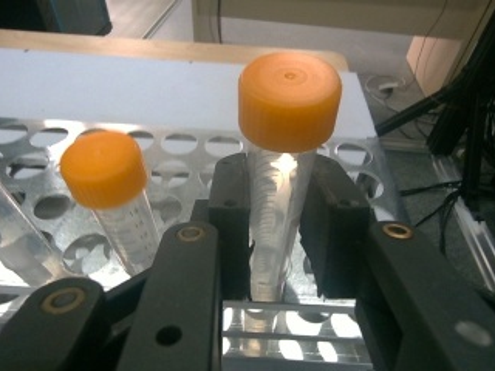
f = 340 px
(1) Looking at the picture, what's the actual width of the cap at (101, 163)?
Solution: 2.0 centimeters
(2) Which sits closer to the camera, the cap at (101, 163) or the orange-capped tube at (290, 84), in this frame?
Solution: The orange-capped tube
